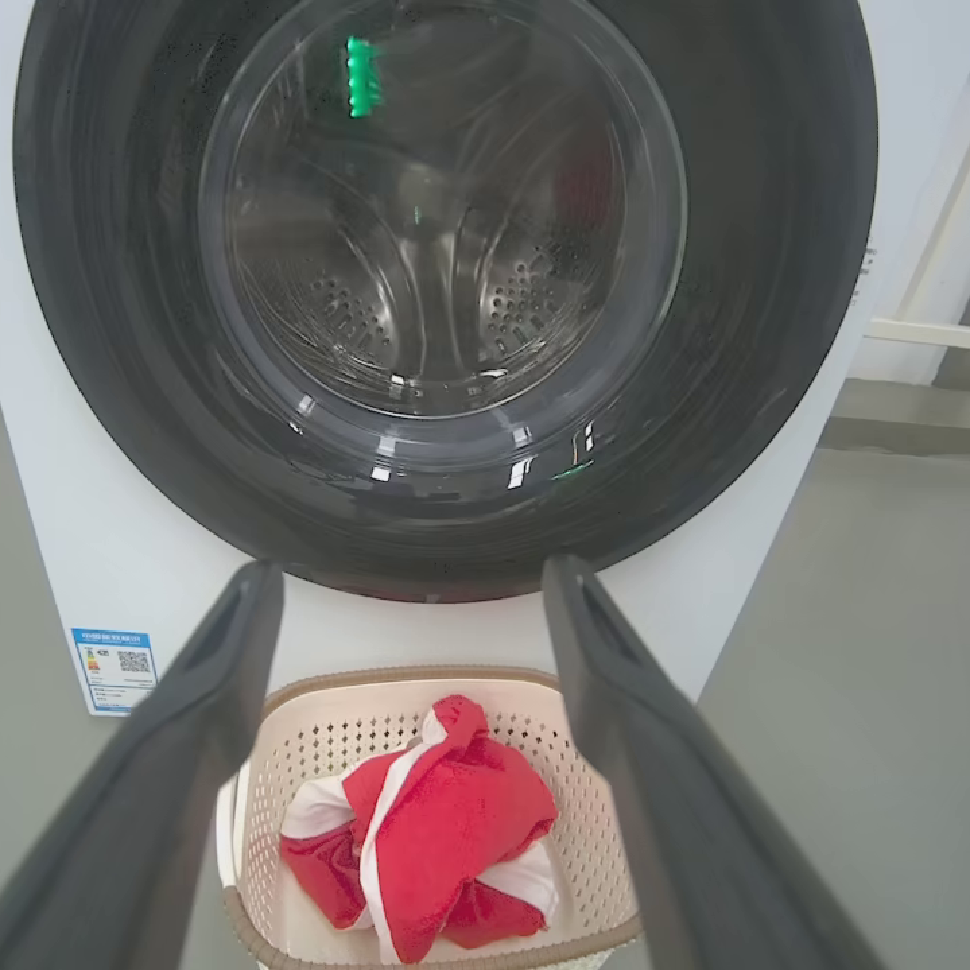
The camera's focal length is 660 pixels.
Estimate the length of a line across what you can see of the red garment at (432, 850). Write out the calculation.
True size ≈ 18.7 cm
Opposite edges: (327, 915), (543, 783)
Apparent size = √((543 - 327)² + (915 - 783)²) = 253 px
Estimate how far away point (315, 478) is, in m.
0.469
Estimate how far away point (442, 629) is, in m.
0.572
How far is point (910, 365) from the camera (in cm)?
147.4
